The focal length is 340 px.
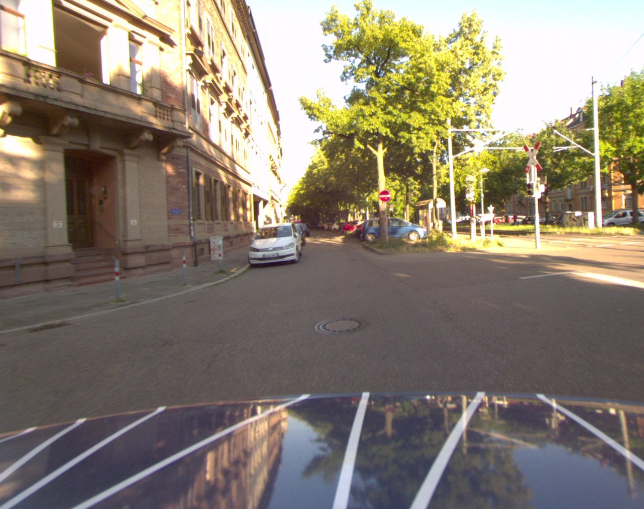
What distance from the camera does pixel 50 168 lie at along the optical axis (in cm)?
972

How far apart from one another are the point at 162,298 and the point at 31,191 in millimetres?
4269

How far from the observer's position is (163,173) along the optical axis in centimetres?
1255

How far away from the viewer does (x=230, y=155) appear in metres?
20.4

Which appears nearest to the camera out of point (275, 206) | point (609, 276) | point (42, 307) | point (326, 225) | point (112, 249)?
point (609, 276)

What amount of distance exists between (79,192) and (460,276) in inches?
500

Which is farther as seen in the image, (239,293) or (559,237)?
(559,237)

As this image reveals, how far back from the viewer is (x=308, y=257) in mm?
16655

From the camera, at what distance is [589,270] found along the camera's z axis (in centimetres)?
852

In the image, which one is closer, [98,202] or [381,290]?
[381,290]

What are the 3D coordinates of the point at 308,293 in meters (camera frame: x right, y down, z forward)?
(-0.23, 0.87, 7.97)

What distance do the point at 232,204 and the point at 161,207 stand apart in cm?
830

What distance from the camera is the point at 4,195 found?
359 inches

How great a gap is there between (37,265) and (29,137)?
10.5 ft

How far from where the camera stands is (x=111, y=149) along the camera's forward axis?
1099cm

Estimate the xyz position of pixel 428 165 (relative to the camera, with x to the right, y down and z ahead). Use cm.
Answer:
(869, -719, 2601)

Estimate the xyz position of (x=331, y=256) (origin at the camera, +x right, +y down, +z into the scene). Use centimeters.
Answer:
(59, 6, 1636)

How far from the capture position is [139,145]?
437 inches

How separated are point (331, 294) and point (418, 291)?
1905 mm

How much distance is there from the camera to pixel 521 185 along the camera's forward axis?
34.9 metres

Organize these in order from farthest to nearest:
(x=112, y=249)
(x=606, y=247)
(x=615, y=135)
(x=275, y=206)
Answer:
(x=275, y=206) → (x=615, y=135) → (x=606, y=247) → (x=112, y=249)

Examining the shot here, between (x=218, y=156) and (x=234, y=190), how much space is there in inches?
126

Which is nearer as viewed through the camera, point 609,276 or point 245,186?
point 609,276
